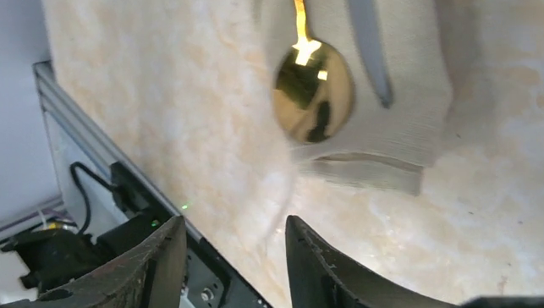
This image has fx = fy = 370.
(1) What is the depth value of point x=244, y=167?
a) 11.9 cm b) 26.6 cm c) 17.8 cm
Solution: b) 26.6 cm
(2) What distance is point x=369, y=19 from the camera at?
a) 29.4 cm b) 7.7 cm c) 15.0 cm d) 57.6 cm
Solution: c) 15.0 cm
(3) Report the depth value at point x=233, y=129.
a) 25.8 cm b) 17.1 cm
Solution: a) 25.8 cm
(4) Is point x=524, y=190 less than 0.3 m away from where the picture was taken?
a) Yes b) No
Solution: a) Yes
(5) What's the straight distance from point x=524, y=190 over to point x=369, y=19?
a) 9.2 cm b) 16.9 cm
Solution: a) 9.2 cm
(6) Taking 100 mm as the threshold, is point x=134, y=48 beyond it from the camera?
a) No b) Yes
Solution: b) Yes
